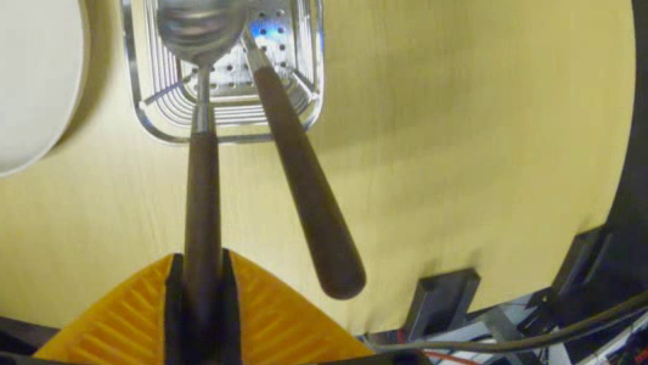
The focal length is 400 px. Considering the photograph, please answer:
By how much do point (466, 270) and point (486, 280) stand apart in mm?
31

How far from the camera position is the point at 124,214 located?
0.266 m

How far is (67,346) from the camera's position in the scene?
0.256ft

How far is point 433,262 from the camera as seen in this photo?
309mm

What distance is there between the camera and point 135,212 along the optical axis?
0.266 metres

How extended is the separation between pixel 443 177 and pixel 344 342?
0.669 ft

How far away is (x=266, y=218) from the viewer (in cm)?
27.8

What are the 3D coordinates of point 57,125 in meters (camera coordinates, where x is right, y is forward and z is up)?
(-0.169, 0.212, 0.037)

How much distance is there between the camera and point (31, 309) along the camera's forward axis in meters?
0.301

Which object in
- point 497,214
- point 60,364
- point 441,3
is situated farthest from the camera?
point 497,214

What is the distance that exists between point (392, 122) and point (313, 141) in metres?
0.055

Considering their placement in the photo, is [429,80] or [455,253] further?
[455,253]

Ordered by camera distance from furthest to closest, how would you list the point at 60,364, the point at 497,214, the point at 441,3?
the point at 497,214, the point at 441,3, the point at 60,364

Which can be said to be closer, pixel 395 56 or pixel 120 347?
pixel 120 347

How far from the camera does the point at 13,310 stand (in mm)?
302

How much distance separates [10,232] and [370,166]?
0.303m

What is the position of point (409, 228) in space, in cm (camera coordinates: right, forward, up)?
(6.4, 29.3, -4.0)

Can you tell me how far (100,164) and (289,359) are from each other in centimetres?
22.7

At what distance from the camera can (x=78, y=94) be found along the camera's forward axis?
0.652ft

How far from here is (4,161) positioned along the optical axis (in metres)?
0.216

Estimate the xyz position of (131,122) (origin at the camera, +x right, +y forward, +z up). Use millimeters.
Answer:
(-127, 240, 44)

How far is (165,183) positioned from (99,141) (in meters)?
0.058

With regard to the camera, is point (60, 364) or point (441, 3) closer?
point (60, 364)
